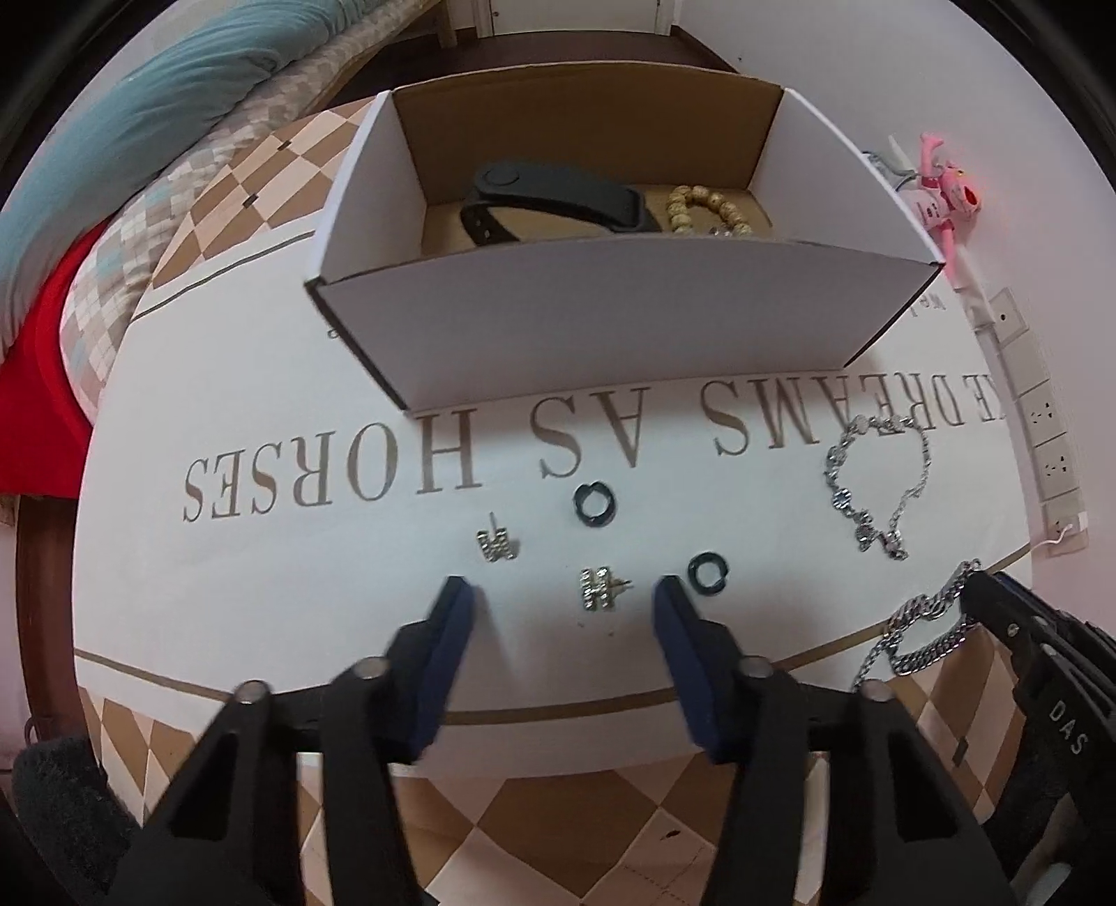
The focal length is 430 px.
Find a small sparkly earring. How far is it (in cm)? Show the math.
Location: (600, 587)
Opposite edges: (581, 590), (627, 586)
Apparent size = sqrt((627 - 581)**2 + (590 - 586)**2) = 46 px
Real size ~ 1.4 cm
Distance = focal length * real size / apparent size = 430 * 1.4 / 46 = 13.1 cm
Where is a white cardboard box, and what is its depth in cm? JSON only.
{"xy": [614, 314], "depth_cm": 10.7}
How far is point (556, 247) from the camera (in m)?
0.08
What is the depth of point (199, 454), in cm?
14.4
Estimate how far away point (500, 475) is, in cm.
13.9
